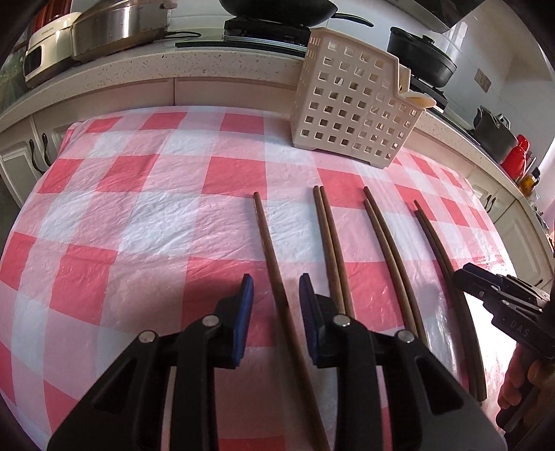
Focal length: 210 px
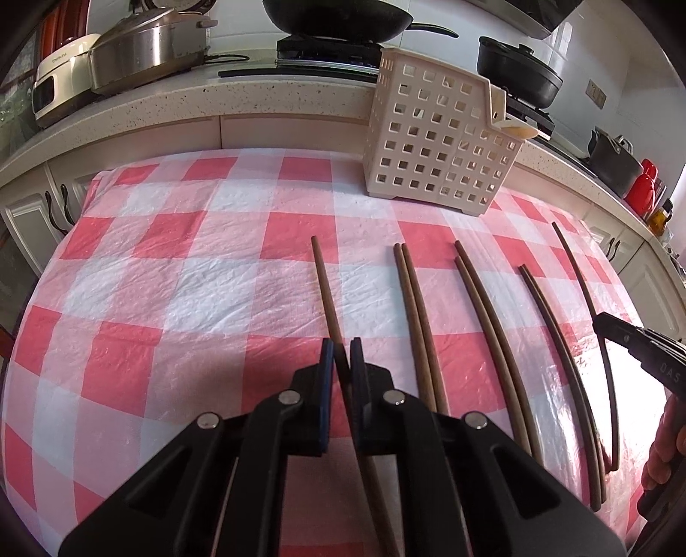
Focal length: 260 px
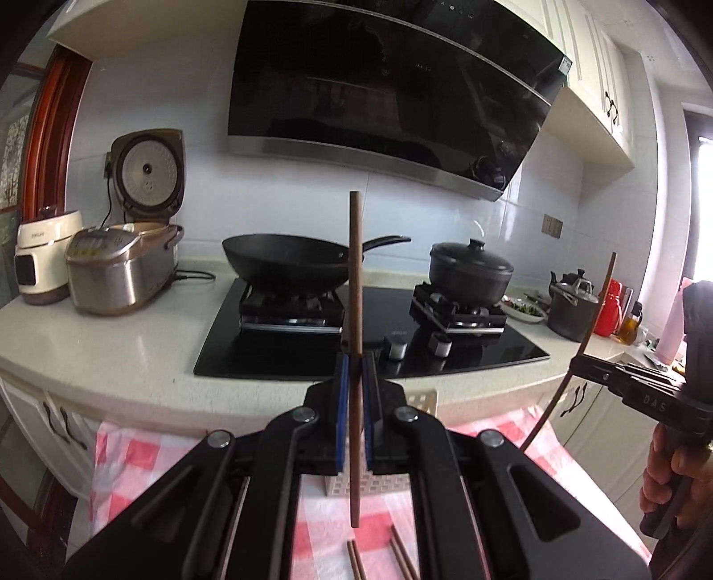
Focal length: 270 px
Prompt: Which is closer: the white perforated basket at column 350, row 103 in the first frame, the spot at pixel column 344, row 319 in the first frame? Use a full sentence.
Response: Looking at the white perforated basket at column 350, row 103 in the first frame and the spot at pixel column 344, row 319 in the first frame, the camera sits closer to the spot at pixel column 344, row 319 in the first frame.

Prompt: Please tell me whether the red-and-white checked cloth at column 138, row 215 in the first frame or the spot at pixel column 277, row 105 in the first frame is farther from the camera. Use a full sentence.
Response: Comparing the spot at pixel column 277, row 105 in the first frame and the red-and-white checked cloth at column 138, row 215 in the first frame, the more distant object is the spot at pixel column 277, row 105 in the first frame.

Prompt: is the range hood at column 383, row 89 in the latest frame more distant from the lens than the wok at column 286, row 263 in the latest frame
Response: Yes.

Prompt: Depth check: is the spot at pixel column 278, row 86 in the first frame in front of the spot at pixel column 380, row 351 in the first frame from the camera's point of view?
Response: No.

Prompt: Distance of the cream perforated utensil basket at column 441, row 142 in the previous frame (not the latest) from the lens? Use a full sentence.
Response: The range from the camera to the cream perforated utensil basket at column 441, row 142 in the previous frame (not the latest) is 20.1 cm.

